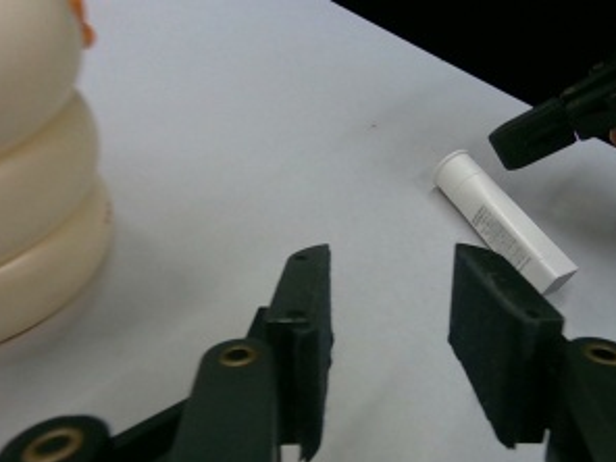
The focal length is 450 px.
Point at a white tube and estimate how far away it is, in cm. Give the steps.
Location: (504, 221)
Endpoints: (442, 163), (559, 284)
Apparent size = √((559 − 442)² + (284 − 163)²) = 168 px
Physical size ≈ 9.1 cm
Distance from the camera = focal length × physical size ÷ apparent size = 450 × 9.1 ÷ 168 = 24.4 cm
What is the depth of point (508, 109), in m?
0.37
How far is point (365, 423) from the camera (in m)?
0.16
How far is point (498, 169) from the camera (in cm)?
30.4
